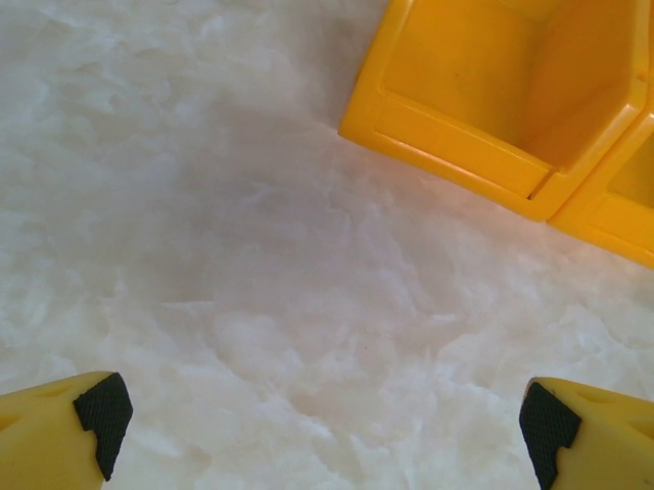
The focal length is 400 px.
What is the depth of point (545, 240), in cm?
24.3
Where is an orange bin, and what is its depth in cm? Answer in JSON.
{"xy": [503, 96], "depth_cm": 26.2}
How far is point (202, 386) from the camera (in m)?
0.181
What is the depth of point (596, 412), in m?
0.072
